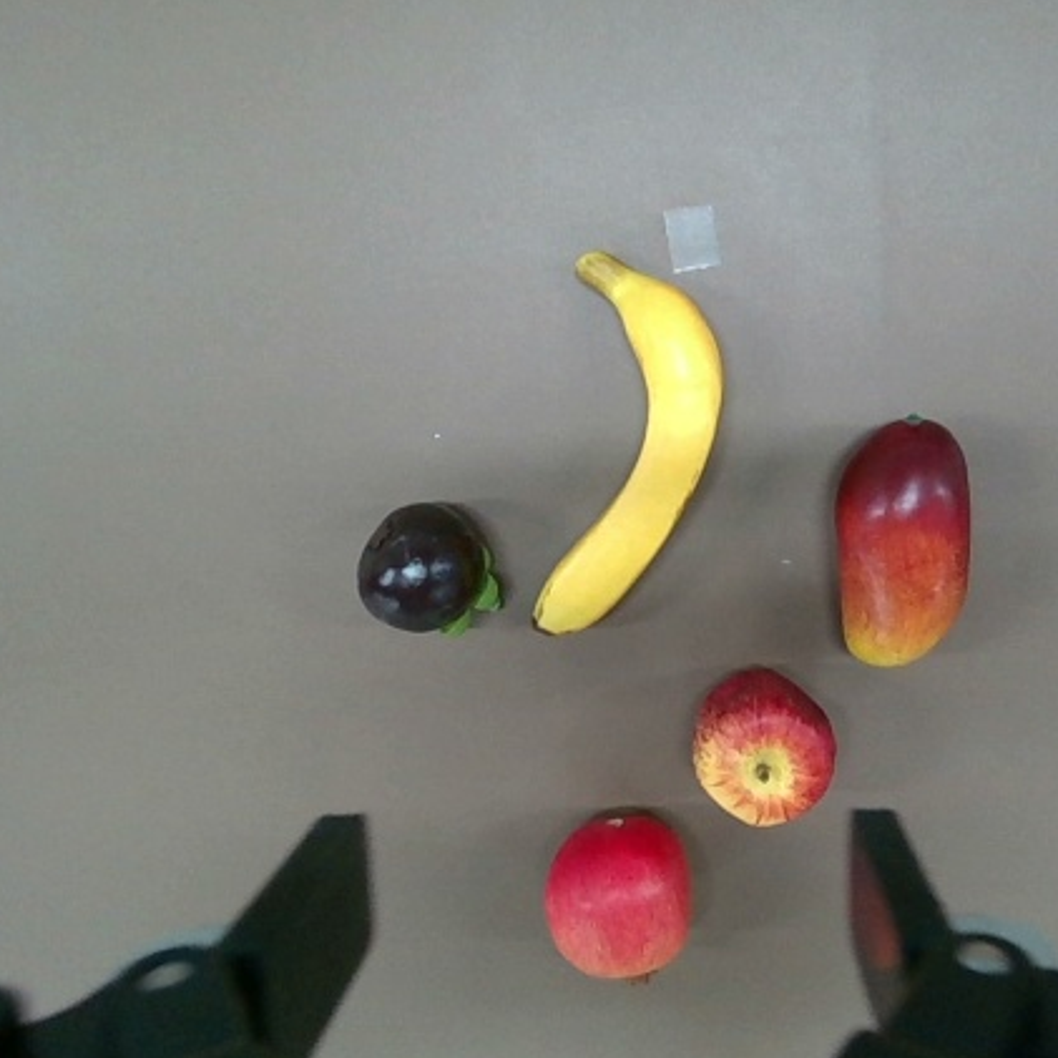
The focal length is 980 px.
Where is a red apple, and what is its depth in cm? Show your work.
Pixel: (619, 895)
Edge pixels: (546, 895), (689, 895)
Apparent span = 689 - 546 = 143 px
Actual span ≈ 7.2 cm
Depth = focal length * actual span / apparent span = 980 * 7.2 / 143 = 49.3 cm
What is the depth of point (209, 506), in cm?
50.9
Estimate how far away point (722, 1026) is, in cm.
55.5
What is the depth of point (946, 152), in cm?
46.0
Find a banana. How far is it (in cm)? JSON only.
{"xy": [674, 343], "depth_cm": 45.2}
